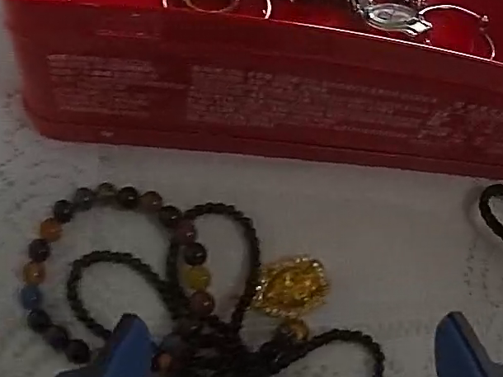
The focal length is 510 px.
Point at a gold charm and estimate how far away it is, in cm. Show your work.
Location: (293, 287)
Edges: (256, 287), (329, 287)
Size in the image = 329 - 256 = 73 px
Physical size ≈ 2.5 cm
Distance = focal length · physical size / size in the image = 510 · 2.5 / 73 = 17.5 cm
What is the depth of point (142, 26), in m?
0.127
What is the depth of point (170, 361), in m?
0.141
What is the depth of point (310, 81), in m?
0.152
